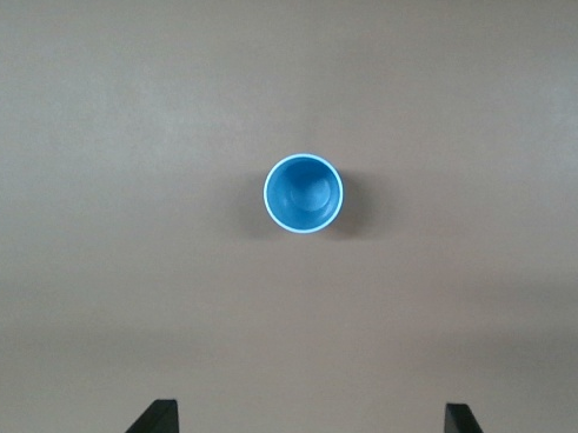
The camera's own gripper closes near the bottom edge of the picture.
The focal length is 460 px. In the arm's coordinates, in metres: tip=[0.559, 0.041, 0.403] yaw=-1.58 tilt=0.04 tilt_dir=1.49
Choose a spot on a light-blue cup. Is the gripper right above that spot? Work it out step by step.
Light-blue cup: at (304, 185)
Where the gripper would land: (347, 257)
Gap right in the picture ≈ -0.051 m
Gap up in the picture ≈ 0.090 m
Picture right, in the arm's axes = (cos(yaw), sin(yaw)) = (cos(-1.58), sin(-1.58)) = (-0.009, -1.000)
Picture up, in the arm's axes = (-sin(yaw), cos(yaw)) = (1.000, -0.009)
Move = gap right · picture right + gap up · picture up = -0.051 · (-0.009, -1.000) + 0.090 · (1.000, -0.009) = (0.090, 0.050) m
New position = tip + move = (0.559, 0.041) + (0.090, 0.050) = (0.649, 0.091) m
Length of the move = √(0.090² + 0.050²) = 0.103 m
Lined up (within 0.02 m)? 0.103 ≥ 0.02, so no
